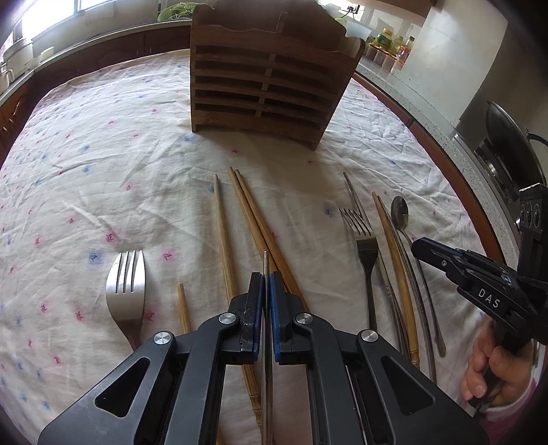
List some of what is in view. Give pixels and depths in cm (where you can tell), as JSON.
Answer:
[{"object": "thin metal chopstick", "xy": [266, 265]}, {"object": "fork", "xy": [124, 295], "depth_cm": 10.2}, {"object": "wooden utensil holder", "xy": [264, 85], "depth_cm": 16.3}, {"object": "cloth-covered desk", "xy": [102, 153], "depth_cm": 16.4}]

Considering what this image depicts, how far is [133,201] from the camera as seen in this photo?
0.480ft

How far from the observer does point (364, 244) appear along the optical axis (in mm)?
155

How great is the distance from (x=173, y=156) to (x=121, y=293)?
0.423 ft

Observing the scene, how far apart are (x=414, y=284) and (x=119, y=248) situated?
253mm

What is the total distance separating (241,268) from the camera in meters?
0.139

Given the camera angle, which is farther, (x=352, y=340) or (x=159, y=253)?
(x=159, y=253)

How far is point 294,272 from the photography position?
0.145m

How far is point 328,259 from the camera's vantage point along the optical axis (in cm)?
15.6

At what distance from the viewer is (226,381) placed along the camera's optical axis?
9.9cm

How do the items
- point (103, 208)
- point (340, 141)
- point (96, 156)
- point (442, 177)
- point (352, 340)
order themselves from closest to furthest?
point (352, 340) < point (103, 208) < point (96, 156) < point (340, 141) < point (442, 177)

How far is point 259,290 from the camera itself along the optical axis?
10.3 cm

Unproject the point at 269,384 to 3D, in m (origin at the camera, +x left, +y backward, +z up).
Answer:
(-0.004, -0.102, -0.098)

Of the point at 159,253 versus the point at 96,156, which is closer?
the point at 159,253

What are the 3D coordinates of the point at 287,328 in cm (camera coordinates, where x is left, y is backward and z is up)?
(-1.0, -7.6, -4.1)

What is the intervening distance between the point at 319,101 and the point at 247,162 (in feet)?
0.311

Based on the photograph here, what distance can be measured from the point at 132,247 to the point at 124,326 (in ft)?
0.184

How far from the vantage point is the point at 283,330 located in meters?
0.075
